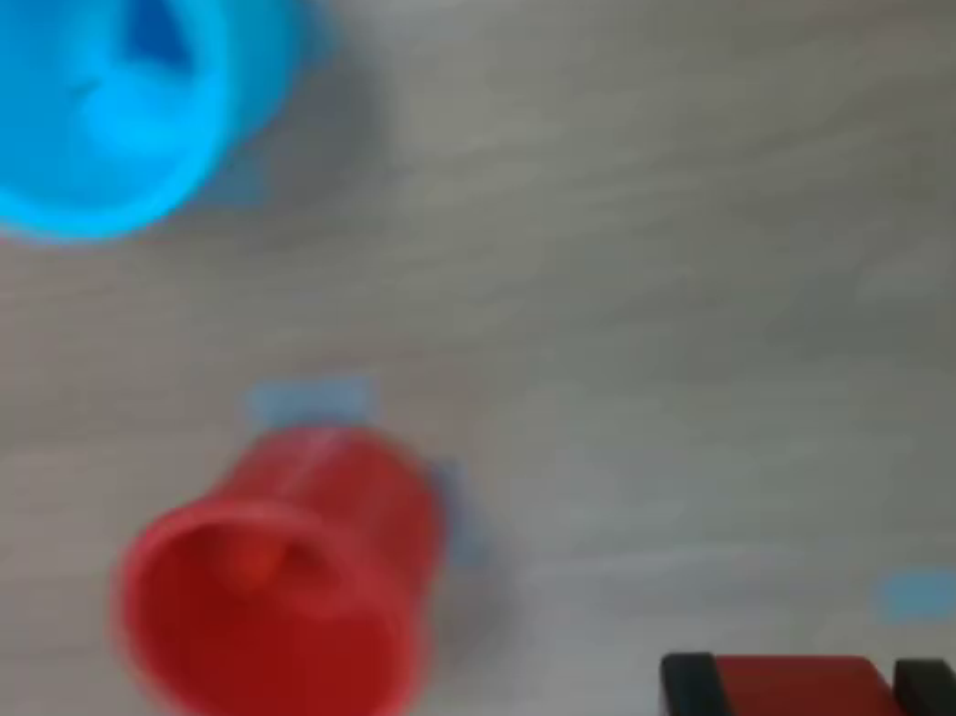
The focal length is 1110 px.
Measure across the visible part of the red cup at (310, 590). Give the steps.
True size ≈ 8.9 cm
Endpoints: (122, 563), (421, 606)
Size in the image = √((421 - 122)² + (606 - 563)²) = 302 px
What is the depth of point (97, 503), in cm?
41.8
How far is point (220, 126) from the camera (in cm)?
27.5
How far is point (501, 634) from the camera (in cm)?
42.0
